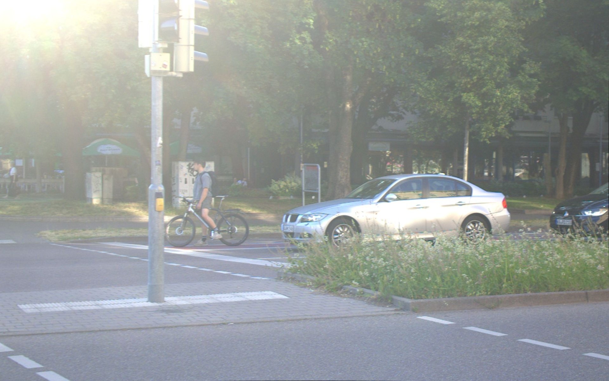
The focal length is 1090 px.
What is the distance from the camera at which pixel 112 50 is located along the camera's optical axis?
1100 inches

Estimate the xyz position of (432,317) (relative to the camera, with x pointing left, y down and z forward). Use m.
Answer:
(-1.24, 1.24, 10.39)

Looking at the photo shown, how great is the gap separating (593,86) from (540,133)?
45.6 metres

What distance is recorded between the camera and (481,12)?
97.1 feet

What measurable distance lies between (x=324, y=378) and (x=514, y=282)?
4.28 m

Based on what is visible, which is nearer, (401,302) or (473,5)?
(401,302)

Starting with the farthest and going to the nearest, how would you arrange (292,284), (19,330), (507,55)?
1. (507,55)
2. (292,284)
3. (19,330)

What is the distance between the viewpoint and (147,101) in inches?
1140

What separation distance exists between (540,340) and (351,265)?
355 cm

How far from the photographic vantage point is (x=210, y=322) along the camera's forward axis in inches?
390

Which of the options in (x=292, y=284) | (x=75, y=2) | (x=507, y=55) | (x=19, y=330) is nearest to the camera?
(x=19, y=330)

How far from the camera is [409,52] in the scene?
1224 inches

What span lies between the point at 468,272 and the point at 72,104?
23764 mm

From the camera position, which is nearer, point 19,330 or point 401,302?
point 19,330

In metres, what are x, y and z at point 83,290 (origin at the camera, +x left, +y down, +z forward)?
(2.54, 1.19, 12.58)

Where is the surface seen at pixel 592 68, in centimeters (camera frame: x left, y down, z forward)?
(-897, -364, 3364)

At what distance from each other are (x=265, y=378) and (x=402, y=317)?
2.96m

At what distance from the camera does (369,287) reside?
11.8 meters

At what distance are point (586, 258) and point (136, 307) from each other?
5.40 metres

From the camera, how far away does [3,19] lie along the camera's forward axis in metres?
28.9

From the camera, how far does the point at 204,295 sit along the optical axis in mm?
11718

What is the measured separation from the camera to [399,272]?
455 inches

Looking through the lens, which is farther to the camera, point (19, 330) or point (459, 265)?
point (459, 265)
